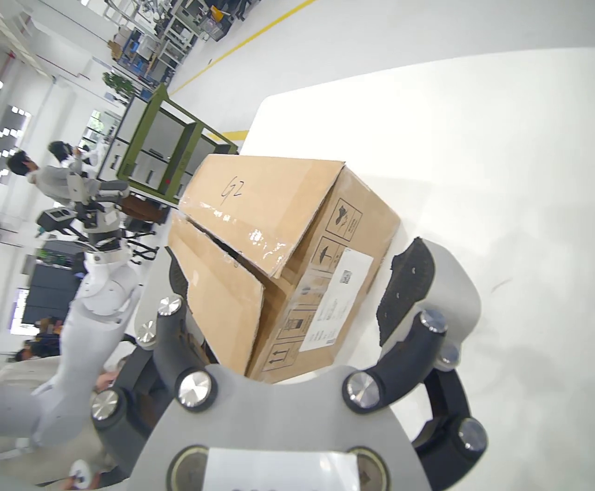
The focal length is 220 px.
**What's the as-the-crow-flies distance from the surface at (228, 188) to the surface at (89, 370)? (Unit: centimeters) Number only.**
49.8

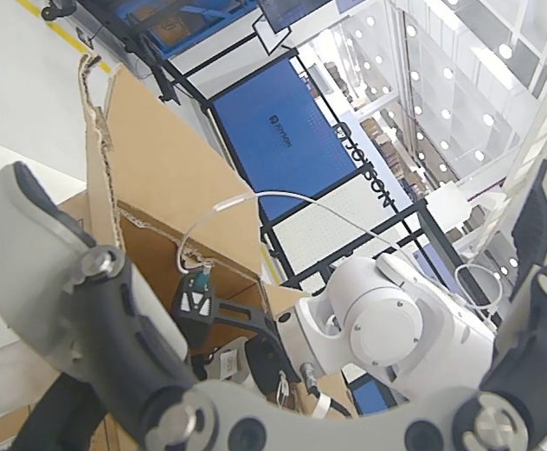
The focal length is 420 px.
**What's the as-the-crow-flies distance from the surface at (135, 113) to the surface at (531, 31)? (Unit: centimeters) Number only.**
659.5

